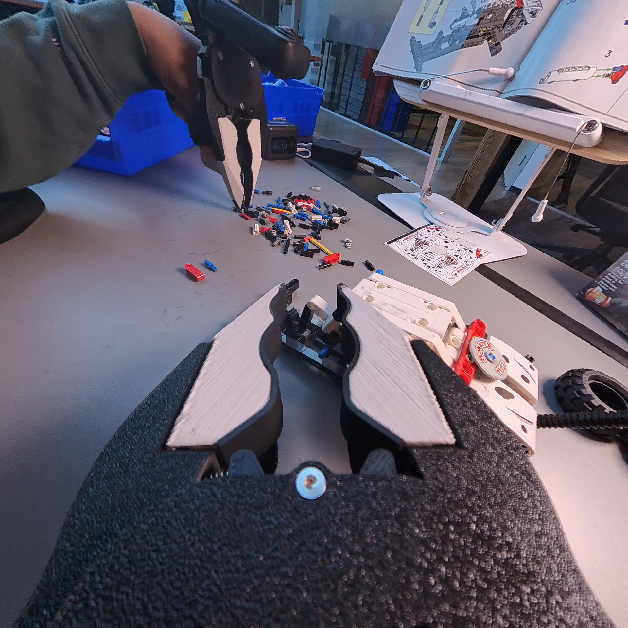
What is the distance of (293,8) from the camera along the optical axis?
4.618 metres

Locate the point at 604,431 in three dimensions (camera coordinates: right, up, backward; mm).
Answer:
(217, -88, -197)

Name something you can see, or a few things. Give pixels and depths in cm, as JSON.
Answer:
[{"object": "red lego beam", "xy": [194, 272], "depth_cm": 25.7}, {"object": "grey desk", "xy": [102, 322], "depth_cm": 21.1}]

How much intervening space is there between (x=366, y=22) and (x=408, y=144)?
1.886m

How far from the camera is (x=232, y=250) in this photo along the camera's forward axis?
1.002 ft

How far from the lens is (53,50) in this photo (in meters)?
0.240

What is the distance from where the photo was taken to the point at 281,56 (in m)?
0.231

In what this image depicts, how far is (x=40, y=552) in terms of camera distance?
0.121 m

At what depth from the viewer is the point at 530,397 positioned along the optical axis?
14.2cm

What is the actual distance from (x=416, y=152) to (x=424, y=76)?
164.94 inches

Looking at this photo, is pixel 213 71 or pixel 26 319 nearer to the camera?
pixel 26 319

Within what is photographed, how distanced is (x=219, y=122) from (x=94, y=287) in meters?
0.212

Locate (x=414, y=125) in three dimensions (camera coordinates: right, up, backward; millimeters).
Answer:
(1648, 3096, -4318)

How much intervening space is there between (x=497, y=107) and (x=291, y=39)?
0.791ft

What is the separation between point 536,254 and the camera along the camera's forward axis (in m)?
0.421

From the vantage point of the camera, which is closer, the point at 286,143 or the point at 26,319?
the point at 26,319

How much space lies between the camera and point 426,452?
0.201 ft
